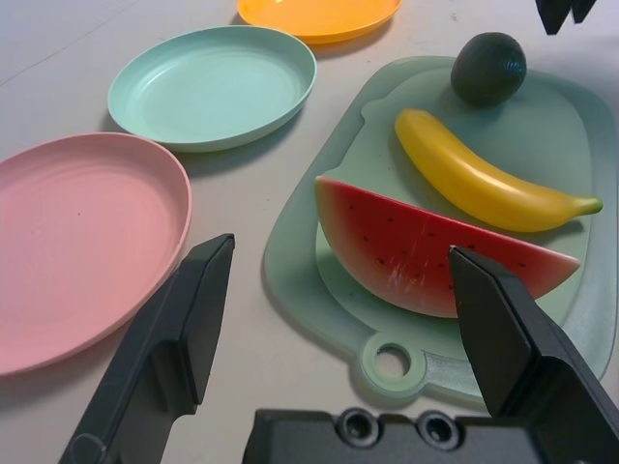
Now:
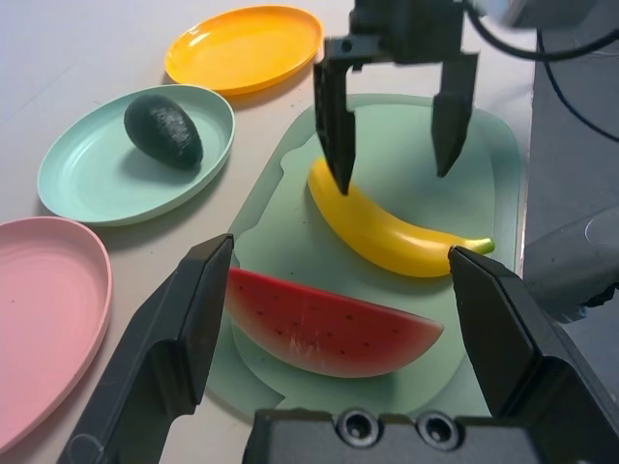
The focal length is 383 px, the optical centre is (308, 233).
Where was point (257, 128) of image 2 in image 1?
[335, 77]
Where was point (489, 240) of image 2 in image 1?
[597, 200]
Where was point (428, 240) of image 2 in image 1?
[533, 194]
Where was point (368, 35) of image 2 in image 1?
out of view
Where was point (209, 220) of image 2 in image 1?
[286, 158]
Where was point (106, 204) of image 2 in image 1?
[179, 132]
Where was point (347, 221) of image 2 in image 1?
[443, 169]
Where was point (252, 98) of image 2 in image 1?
[329, 48]
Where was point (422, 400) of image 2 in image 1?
hidden
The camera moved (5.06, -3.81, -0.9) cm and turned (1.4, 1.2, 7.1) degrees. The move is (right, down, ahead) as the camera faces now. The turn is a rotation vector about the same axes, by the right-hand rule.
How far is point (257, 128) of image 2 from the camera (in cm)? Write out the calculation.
Same point in image 1: (335, 77)
Lens distortion: small
Corrected for the turn = (335, 77) rotated by (-1.4, -1.2, -7.1) degrees = (308, 86)
Parallax in x = 308 − 257 = 51 px
Pixels from centre = 308 − 308 = 0 px
Depth = (focal length × move right − pixels from centre × move ahead) ÷ parallax = (383 × 5.06 − 0 × (-0.9)) ÷ 51 = (1937.98 − 0) ÷ 51 = 1937.98 ÷ 51 = 38.0 cm
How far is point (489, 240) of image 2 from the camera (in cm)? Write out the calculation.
Same point in image 1: (597, 200)
Lens distortion: small
Corrected for the turn = (597, 200) rotated by (-1.4, -1.2, -7.1) degrees = (578, 176)
Parallax in x = 578 − 489 = 89 px
Pixels from centre = 578 − 308 = 270 px
Depth = (focal length × move right − pixels from centre × move ahead) ÷ parallax = (383 × 5.06 − 270 × (-0.9)) ÷ 89 = (1937.98 − (-243)) ÷ 89 = 2180.98 ÷ 89 = 24.5 cm
